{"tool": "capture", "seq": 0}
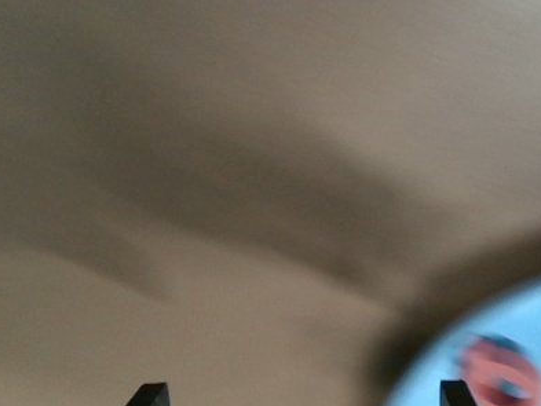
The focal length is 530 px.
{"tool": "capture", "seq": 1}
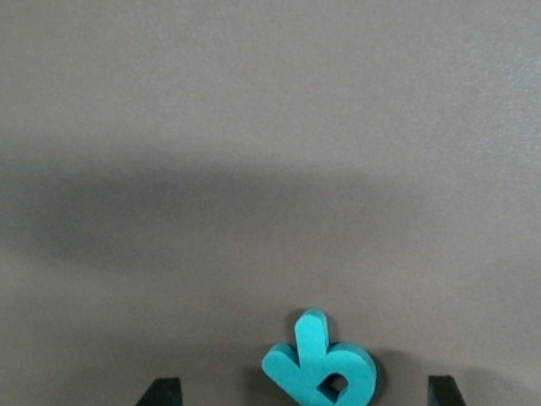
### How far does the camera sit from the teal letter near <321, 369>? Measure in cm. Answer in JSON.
{"value_cm": 16.8}

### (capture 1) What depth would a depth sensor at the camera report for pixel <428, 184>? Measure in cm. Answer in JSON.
{"value_cm": 16.3}

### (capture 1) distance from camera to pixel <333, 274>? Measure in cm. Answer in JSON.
{"value_cm": 17.3}

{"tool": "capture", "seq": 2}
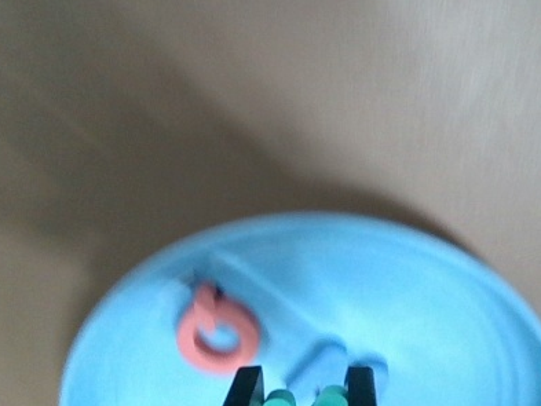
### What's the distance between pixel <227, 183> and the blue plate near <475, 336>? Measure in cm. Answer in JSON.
{"value_cm": 11.4}

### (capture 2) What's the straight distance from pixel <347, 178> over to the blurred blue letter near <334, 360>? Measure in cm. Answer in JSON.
{"value_cm": 7.3}

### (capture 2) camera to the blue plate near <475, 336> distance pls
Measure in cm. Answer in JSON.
{"value_cm": 20.3}

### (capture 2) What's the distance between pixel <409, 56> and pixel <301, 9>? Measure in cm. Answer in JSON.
{"value_cm": 3.8}

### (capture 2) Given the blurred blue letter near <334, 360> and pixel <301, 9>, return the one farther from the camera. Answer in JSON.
{"value": "blurred blue letter near <334, 360>"}

